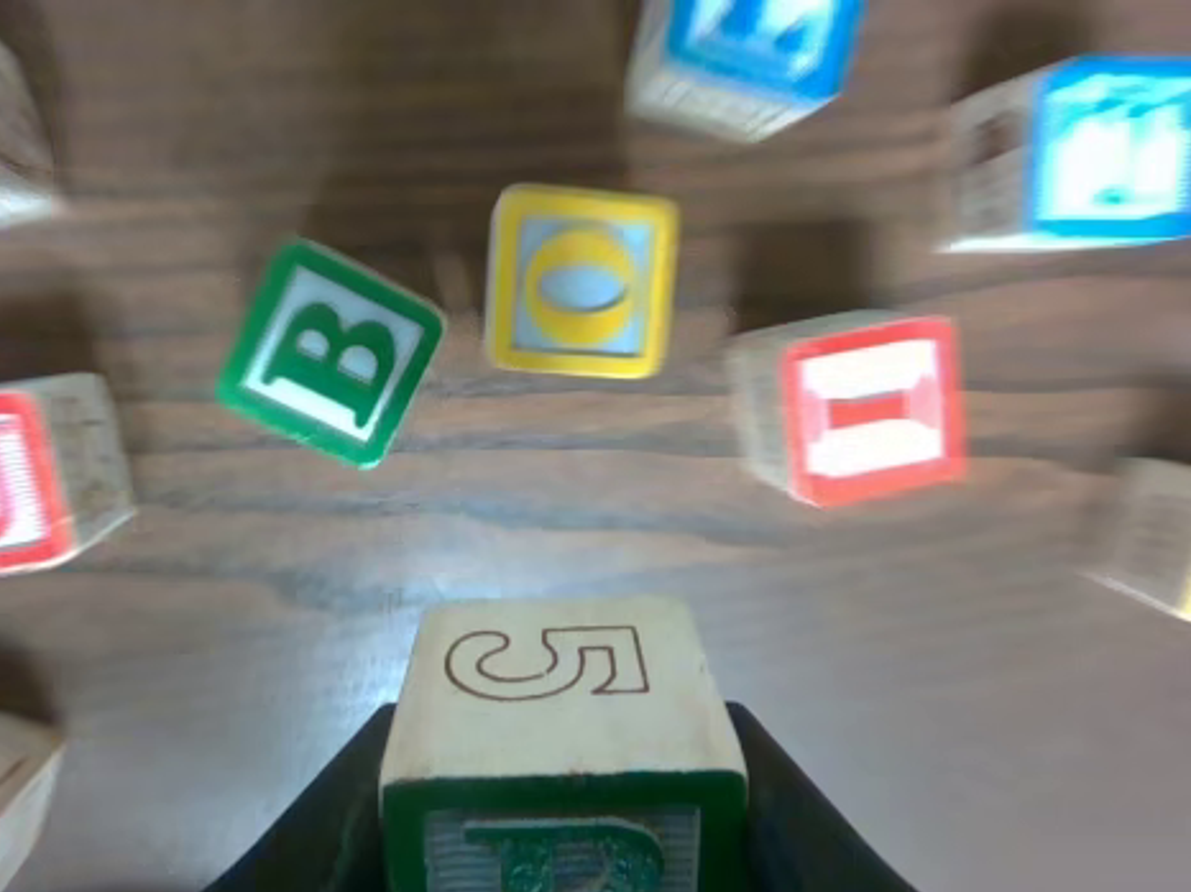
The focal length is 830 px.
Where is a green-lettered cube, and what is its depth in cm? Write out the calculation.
Location: (341, 336)
Edge pixels: (291, 438), (370, 271)
Apparent size = sqrt((370 - 291)**2 + (438 - 271)**2) = 185 px
Real size ~ 3.0 cm
Distance = focal length * real size / apparent size = 830 * 3.0 / 185 = 13.5 cm
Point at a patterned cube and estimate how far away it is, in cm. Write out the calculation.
Location: (583, 244)
Edge pixels: (488, 274), (671, 291)
Apparent size = sqrt((671 - 488)**2 + (291 - 274)**2) = 184 px
Real size ~ 3.1 cm
Distance = focal length * real size / apparent size = 830 * 3.1 / 184 = 14.0 cm
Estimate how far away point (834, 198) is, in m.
0.171
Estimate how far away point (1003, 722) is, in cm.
20.1
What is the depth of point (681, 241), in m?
0.169
